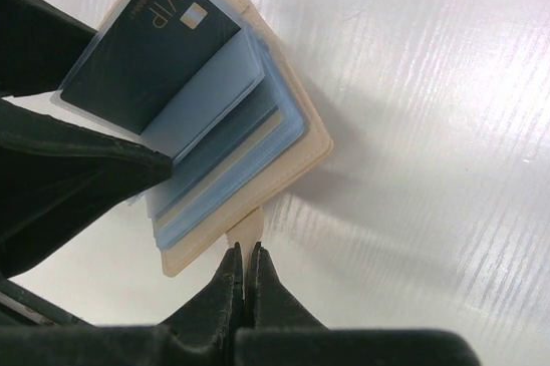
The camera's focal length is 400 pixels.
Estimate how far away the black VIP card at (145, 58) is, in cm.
18.3
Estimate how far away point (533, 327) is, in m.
0.18
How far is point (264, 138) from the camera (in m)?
0.17
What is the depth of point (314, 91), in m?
0.19
